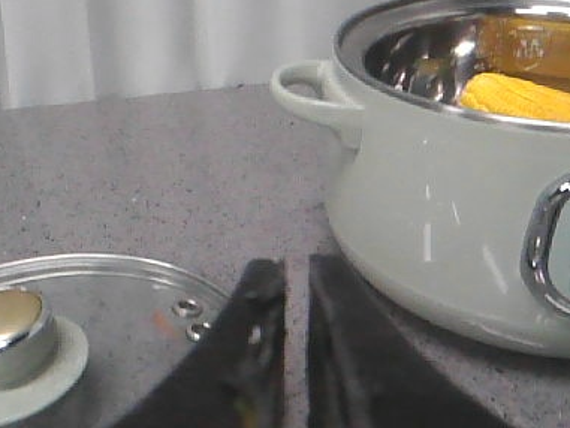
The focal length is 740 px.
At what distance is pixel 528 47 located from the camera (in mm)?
486

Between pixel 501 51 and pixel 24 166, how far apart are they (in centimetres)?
37.4

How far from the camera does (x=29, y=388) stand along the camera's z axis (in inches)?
12.93

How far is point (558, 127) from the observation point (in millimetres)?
297

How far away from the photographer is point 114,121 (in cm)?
65.8

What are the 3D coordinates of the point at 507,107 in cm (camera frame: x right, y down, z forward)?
(13.8, -6.6, 45.0)

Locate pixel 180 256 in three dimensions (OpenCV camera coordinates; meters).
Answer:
(-0.067, 0.027, 0.477)

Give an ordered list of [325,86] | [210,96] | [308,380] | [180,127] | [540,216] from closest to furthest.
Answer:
[308,380]
[540,216]
[325,86]
[180,127]
[210,96]

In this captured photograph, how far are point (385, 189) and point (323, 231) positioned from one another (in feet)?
0.46

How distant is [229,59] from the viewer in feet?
2.32

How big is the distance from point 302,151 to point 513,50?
7.35 inches

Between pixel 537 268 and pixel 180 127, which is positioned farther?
pixel 180 127

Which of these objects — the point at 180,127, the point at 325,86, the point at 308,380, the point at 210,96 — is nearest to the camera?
the point at 308,380

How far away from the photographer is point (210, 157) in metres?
0.59

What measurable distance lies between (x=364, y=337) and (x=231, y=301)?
0.02 meters

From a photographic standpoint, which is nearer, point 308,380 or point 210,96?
point 308,380

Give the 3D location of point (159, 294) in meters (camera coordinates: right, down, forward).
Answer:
(-0.074, 0.047, 0.445)

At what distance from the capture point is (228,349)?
0.278 feet

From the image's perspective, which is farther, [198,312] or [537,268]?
[198,312]

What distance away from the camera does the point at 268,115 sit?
661 mm

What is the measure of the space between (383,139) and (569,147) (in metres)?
0.09

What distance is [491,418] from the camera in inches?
2.80

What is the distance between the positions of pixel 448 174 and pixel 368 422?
26.9 cm
